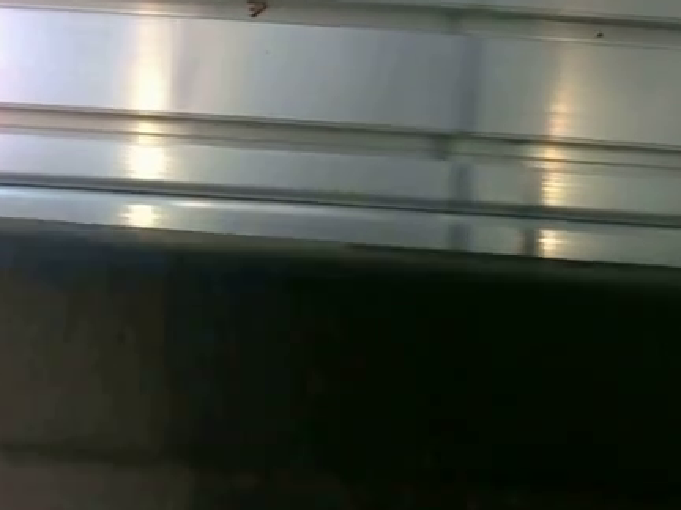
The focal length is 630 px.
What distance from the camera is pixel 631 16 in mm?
205

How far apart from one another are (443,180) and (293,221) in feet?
0.168

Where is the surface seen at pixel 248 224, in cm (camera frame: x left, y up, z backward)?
(3.0, 1.0, -20.6)

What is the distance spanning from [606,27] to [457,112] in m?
0.056

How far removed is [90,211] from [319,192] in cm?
7.6

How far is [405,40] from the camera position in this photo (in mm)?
203

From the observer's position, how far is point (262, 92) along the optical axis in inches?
7.99

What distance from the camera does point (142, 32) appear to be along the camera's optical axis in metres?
0.200

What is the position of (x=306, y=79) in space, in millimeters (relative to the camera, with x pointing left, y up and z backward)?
(11, 57, -203)

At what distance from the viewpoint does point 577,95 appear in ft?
0.678

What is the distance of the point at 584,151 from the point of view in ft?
0.685

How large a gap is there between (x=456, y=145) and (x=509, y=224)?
3.1 cm

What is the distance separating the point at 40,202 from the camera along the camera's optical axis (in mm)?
202

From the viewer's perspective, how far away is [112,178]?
20.3 cm

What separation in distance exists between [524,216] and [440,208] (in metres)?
0.028

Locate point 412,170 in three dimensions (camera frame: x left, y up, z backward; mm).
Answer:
(-24, 28, -207)

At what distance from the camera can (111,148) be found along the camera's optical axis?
203 mm

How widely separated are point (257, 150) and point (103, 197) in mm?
54
